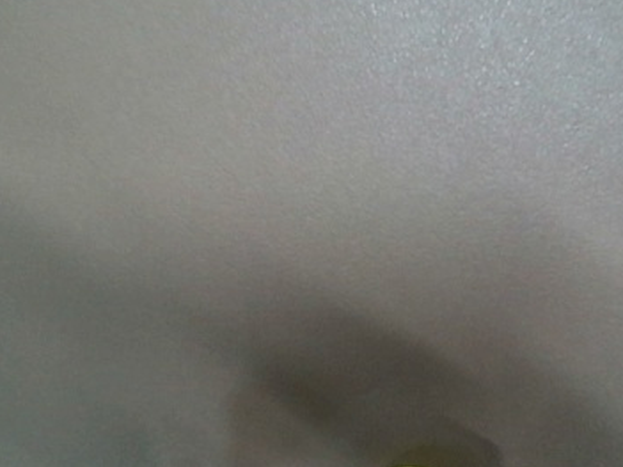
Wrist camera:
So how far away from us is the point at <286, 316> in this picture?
About 15.7 cm.
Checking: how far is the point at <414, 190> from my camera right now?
I'd estimate 14.8 cm.
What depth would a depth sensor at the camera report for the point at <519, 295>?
The point at <519, 295> sits about 14.6 cm away.
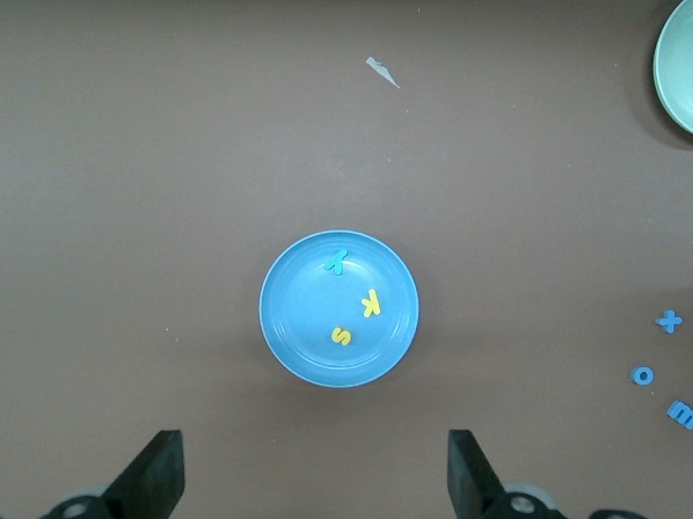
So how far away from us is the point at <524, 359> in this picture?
About 58.5 cm.
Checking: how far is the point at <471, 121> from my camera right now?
I'd estimate 57.3 cm.
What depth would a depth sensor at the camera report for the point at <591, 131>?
The point at <591, 131> sits about 57.5 cm away.
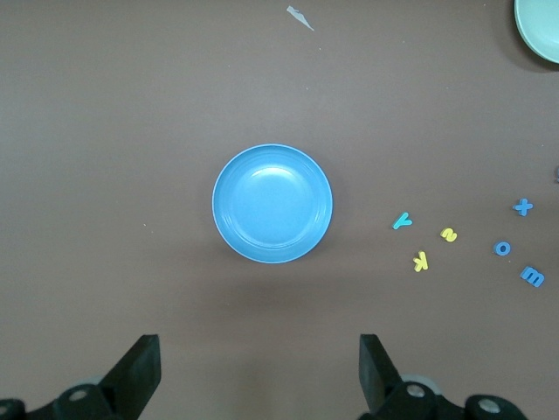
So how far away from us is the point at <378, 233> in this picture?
About 58.8 cm.
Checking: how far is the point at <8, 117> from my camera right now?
I'd estimate 56.2 cm.
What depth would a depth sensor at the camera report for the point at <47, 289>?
The point at <47, 289> sits about 60.3 cm away.
